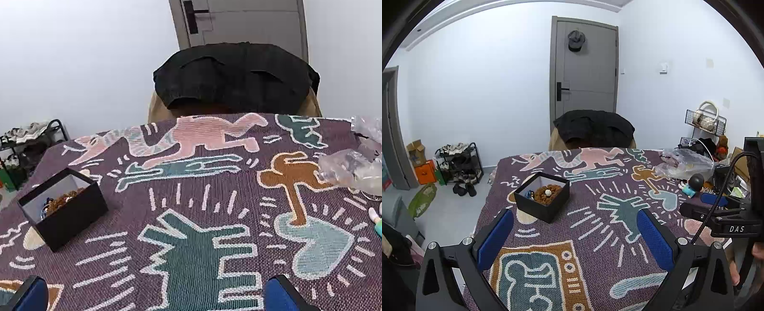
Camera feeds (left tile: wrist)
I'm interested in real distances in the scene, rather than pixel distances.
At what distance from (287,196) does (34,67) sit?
201.8 cm

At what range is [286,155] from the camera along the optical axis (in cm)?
47.6

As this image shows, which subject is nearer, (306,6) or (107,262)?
(107,262)

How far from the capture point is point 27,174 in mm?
1955

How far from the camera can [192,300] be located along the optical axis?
0.814 ft

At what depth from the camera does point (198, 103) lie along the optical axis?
2.540 ft

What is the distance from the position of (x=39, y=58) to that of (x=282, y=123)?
6.078 feet

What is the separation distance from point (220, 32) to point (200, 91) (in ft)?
3.631

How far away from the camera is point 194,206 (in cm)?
38.7

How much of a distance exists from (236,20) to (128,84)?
0.889 m

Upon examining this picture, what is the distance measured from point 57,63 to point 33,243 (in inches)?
68.54

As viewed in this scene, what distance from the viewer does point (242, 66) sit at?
74.7cm

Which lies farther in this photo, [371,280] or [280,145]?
[280,145]

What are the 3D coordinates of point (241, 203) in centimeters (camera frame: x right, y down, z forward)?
(7.6, 7.0, 37.7)

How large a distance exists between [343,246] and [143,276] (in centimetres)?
26.1

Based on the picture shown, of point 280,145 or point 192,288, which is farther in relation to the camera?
point 280,145

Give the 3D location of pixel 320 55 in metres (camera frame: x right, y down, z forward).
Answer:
(0.847, -0.676, 1.459)

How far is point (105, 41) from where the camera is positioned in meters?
1.636

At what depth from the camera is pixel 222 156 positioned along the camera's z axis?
1.641 ft

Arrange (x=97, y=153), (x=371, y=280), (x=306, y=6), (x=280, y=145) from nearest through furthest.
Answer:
(x=371, y=280), (x=280, y=145), (x=97, y=153), (x=306, y=6)

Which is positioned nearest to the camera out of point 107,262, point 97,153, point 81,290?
point 81,290

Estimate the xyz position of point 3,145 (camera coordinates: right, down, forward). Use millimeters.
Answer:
(-1511, -150, 1736)

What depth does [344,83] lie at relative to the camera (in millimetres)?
1236
